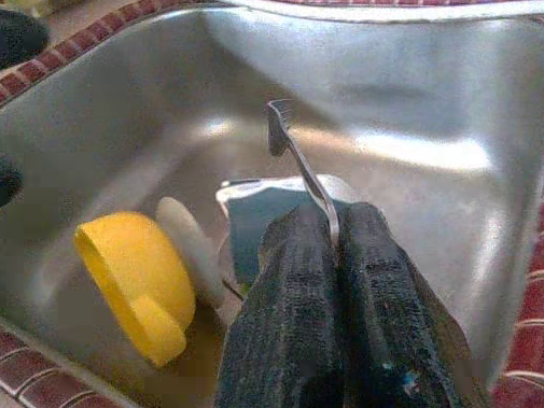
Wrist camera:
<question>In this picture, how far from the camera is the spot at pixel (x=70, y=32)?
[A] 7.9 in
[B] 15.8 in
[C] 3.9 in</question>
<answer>[B] 15.8 in</answer>
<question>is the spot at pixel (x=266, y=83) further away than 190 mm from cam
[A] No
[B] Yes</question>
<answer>[B] Yes</answer>
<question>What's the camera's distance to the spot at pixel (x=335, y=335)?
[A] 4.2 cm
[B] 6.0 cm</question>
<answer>[B] 6.0 cm</answer>
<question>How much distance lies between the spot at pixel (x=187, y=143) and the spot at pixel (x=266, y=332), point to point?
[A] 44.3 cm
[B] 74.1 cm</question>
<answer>[A] 44.3 cm</answer>
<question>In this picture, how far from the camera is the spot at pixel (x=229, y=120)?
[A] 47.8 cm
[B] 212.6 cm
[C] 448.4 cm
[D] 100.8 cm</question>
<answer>[A] 47.8 cm</answer>
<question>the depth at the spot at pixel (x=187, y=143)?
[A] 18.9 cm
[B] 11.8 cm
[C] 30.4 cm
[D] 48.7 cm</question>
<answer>[D] 48.7 cm</answer>
